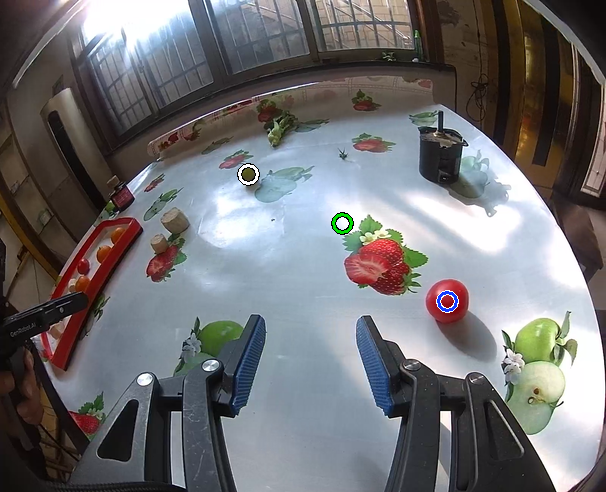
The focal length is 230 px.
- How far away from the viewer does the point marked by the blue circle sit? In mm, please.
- about 136 millimeters
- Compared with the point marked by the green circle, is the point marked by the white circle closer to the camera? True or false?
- false
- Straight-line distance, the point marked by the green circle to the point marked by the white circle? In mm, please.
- about 176 millimeters
